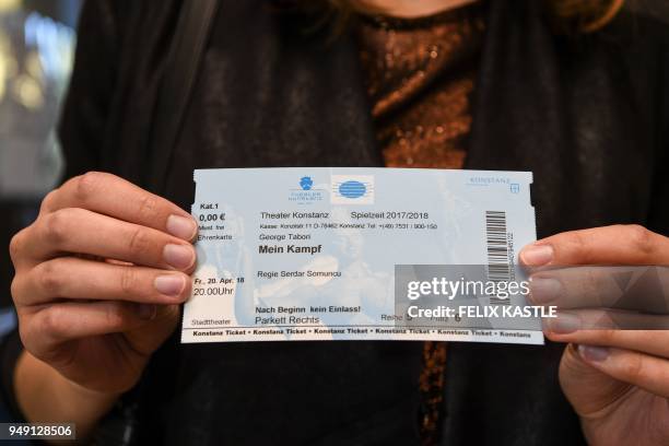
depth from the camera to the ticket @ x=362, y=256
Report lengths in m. 0.385
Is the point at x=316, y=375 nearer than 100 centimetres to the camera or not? yes
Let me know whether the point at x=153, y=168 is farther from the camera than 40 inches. no
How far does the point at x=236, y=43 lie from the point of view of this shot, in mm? 463
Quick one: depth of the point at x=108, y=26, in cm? 49.5
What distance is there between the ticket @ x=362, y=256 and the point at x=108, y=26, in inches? 8.4
